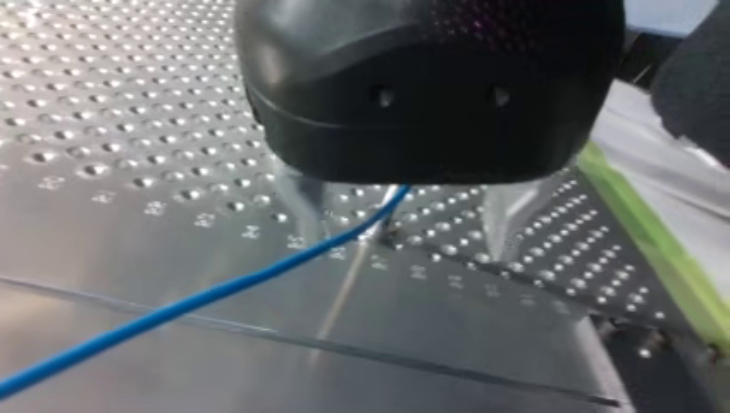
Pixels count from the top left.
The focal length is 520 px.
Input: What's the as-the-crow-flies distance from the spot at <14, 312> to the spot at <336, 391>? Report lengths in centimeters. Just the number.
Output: 10.4
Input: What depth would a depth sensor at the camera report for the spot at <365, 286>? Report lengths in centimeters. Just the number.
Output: 22.7
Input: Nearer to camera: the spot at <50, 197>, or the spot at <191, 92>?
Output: spot at <50, 197>
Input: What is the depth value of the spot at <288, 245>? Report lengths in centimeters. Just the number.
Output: 23.0
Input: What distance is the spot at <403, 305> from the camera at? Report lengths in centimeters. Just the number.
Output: 22.6
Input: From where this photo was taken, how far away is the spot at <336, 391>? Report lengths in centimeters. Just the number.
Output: 18.0
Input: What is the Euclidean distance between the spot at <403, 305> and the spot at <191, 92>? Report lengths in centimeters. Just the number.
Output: 18.6
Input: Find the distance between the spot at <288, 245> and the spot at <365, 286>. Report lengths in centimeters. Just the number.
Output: 3.9
